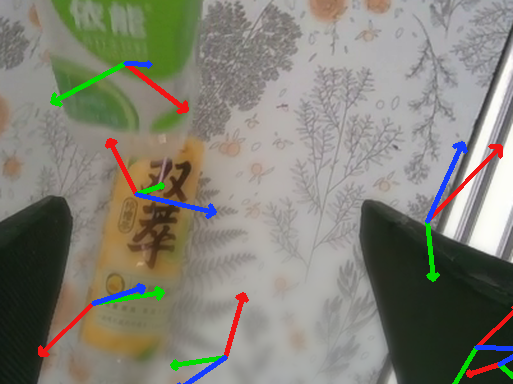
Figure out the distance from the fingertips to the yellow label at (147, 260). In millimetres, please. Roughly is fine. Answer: Straight-line range from the fingertips to the yellow label at (147, 260): 204 millimetres.
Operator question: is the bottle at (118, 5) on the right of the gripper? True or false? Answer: false
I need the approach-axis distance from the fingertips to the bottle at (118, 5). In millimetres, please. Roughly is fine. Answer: Projected onto the approach axis, the distance from the fingertips to the bottle at (118, 5) comes to 55 millimetres.
